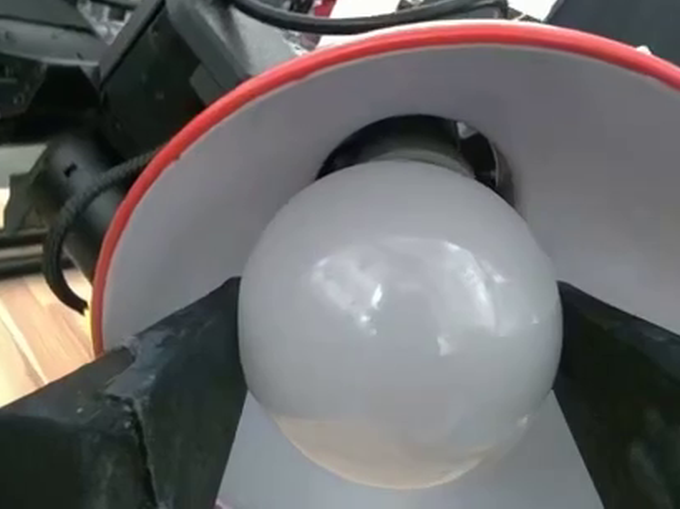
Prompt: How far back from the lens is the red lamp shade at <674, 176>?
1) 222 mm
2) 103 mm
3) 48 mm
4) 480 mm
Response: 2) 103 mm

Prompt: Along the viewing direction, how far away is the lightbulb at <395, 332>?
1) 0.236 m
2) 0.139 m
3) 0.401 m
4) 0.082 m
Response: 4) 0.082 m

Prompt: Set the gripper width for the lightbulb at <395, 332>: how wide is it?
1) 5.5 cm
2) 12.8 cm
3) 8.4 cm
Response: 1) 5.5 cm

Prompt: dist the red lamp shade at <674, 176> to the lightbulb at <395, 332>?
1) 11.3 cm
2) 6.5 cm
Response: 2) 6.5 cm

